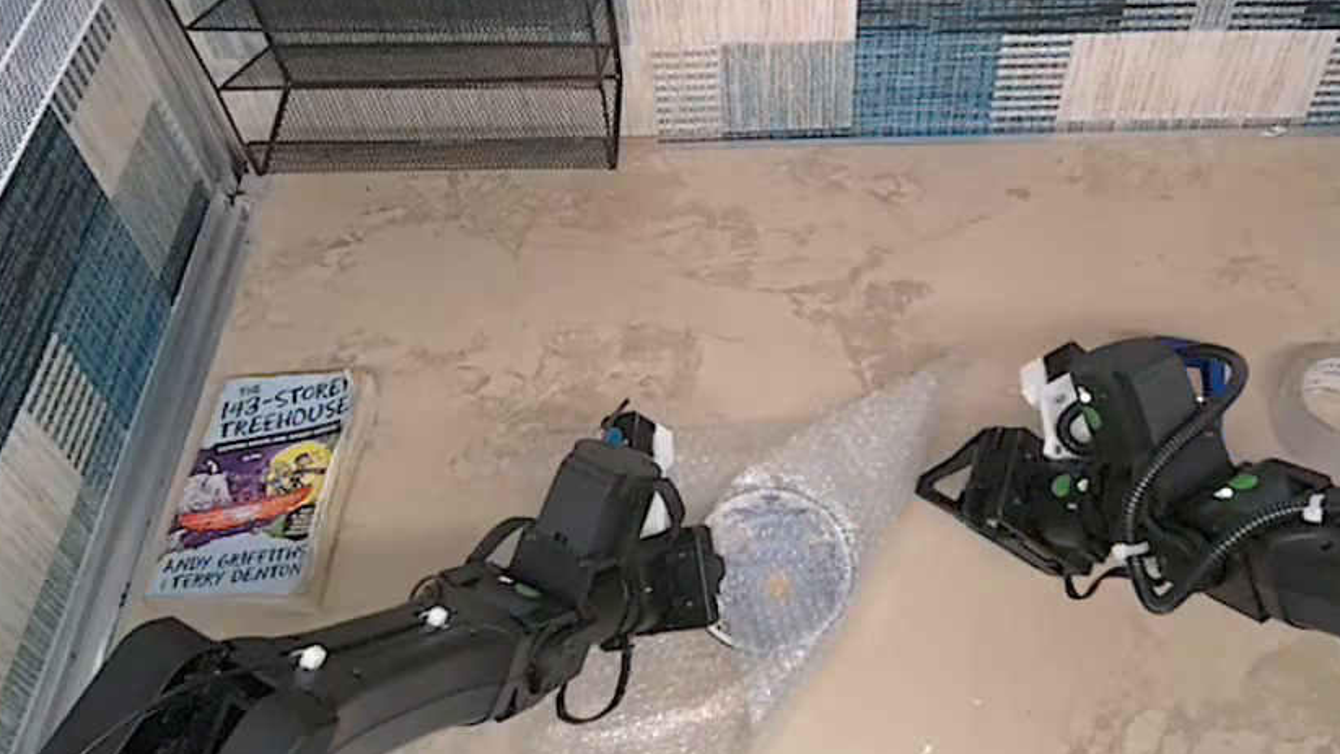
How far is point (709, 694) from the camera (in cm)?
87.8
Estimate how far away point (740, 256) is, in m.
1.143
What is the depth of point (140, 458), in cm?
106.6
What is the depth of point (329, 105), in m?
1.207
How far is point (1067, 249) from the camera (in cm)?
114.7
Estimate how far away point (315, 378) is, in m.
1.029
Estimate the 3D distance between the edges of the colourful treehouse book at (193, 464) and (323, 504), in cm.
12.0
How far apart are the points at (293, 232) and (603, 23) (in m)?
0.353
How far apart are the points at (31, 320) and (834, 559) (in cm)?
64.1
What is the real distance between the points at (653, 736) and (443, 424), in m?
0.329
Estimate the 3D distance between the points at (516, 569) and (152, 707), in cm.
27.3
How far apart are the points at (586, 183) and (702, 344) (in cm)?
23.0
